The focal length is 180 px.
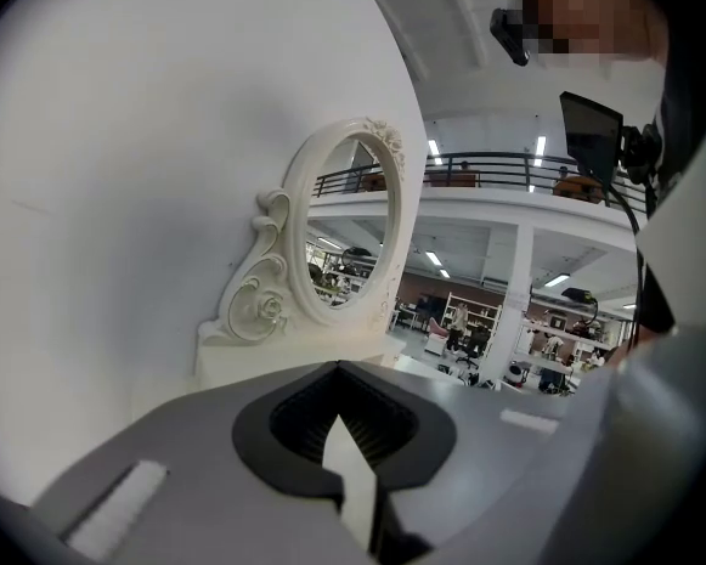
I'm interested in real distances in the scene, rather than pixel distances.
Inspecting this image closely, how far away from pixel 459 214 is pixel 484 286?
3.684 m

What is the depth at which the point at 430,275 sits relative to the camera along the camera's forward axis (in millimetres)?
5722

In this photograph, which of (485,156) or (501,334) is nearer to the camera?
(501,334)

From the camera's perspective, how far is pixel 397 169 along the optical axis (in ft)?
2.047

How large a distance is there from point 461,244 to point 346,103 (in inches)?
167.98

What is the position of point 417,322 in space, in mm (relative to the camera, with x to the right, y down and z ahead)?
(2098, 1310, 5835)

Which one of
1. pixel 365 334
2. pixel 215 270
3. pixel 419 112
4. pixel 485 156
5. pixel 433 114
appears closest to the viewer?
pixel 215 270

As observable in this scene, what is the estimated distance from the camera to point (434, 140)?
393.0 cm

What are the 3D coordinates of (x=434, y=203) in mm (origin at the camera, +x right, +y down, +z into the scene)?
(1313, -1242, 2686)

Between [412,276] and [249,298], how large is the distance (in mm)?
5944

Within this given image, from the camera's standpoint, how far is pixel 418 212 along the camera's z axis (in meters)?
2.847

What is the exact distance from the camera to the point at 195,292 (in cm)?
26.8

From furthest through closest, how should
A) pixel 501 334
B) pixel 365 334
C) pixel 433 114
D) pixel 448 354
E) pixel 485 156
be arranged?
pixel 448 354
pixel 433 114
pixel 485 156
pixel 501 334
pixel 365 334

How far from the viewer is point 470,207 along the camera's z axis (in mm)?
2350

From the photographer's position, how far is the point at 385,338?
811 mm

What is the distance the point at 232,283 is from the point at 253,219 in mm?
135

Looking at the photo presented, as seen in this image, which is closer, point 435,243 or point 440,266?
point 435,243

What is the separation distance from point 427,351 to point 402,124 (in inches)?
202.39

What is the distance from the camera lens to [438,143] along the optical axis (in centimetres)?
396.4

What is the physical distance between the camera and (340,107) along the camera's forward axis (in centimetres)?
40.5

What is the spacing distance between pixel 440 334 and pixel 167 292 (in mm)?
5558

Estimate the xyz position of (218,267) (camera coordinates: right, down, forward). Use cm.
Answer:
(-25.3, -2.6, 29.4)

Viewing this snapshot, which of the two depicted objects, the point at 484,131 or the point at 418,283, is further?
the point at 418,283
